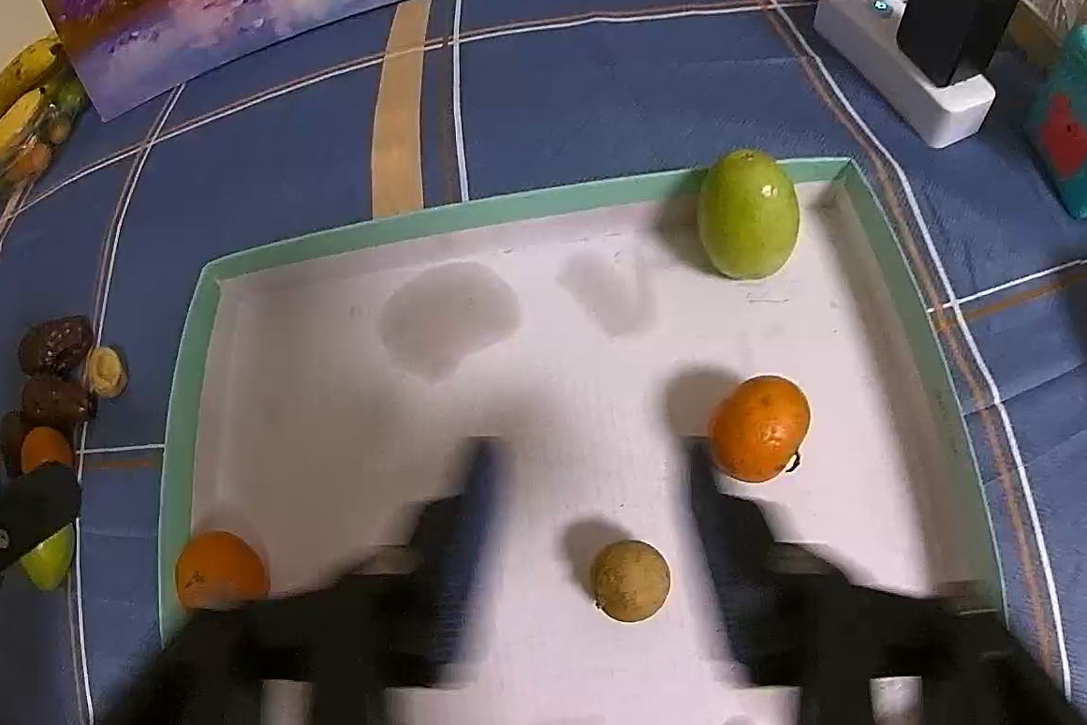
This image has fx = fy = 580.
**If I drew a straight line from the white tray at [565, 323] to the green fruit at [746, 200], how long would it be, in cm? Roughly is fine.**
8 cm

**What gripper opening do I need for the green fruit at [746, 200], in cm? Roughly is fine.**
4 cm

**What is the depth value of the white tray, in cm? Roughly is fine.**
22 cm

